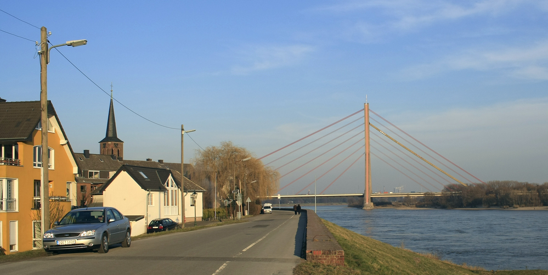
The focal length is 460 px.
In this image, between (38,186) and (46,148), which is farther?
(38,186)

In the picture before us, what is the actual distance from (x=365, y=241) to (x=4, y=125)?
20.0 m

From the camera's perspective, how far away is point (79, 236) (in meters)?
12.2

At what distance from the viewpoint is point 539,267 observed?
24281mm

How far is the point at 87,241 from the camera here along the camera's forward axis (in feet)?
40.0

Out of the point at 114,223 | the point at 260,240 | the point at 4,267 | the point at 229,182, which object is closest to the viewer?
the point at 4,267

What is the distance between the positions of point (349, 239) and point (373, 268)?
10.1 m

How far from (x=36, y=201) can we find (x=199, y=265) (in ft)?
56.2

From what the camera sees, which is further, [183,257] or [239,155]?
[239,155]

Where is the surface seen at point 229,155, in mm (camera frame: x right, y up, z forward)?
(-6145, -2398, 62375)

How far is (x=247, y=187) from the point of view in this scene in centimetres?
6456

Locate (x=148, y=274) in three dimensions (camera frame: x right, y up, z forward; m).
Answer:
(-2.53, -2.76, 9.22)

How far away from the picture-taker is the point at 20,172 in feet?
74.5

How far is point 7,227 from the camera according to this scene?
21.4 metres

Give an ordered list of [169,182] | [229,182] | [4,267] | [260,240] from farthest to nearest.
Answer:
[229,182] > [169,182] > [260,240] > [4,267]

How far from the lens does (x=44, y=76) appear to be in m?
14.4

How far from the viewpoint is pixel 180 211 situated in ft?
157

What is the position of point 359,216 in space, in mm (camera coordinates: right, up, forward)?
(13594, -12629, 73000)

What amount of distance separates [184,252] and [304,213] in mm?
40782

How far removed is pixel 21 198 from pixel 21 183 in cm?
77

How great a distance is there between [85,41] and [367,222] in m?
50.1

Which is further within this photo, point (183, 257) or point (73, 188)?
point (73, 188)

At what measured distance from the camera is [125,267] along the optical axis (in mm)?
10211
